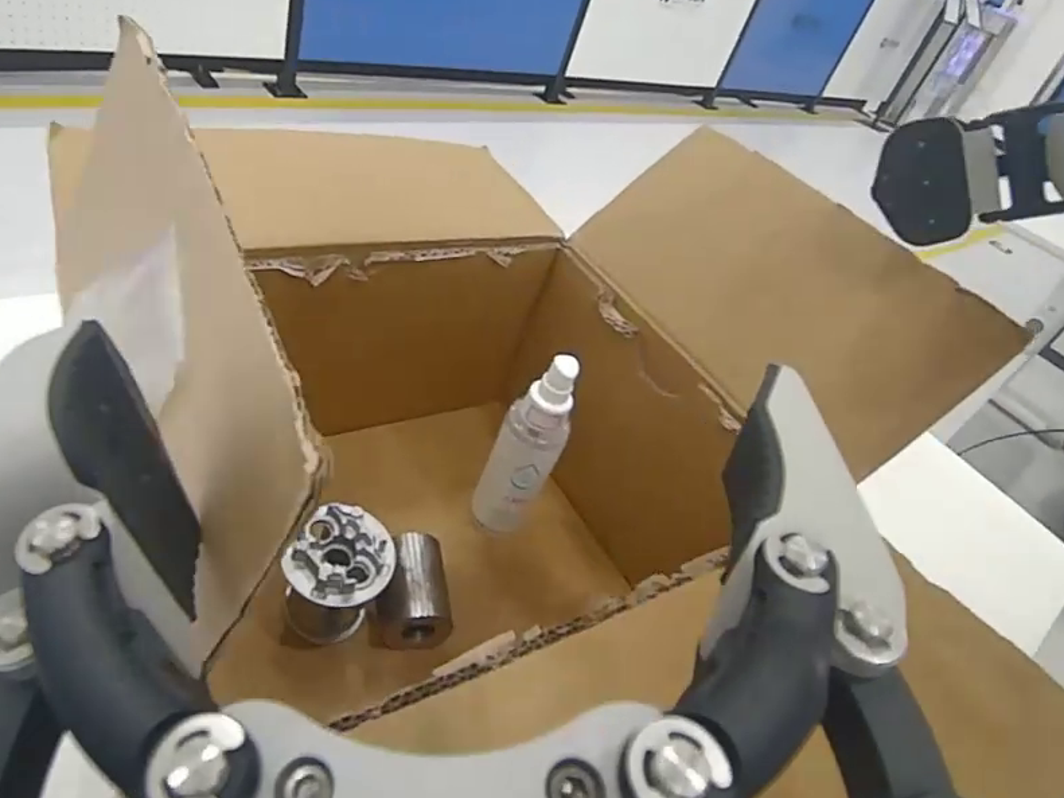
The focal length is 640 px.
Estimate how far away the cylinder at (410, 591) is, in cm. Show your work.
True size ≈ 6.1 cm
Endpoints: (410, 532), (410, 649)
Apparent size = 649 − 532 = 117 px
Distance = focal length × true size / apparent size = 640 × 6.1 / 117 = 33.4 cm
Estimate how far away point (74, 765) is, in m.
0.28
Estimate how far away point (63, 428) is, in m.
0.08
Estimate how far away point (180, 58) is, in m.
2.24
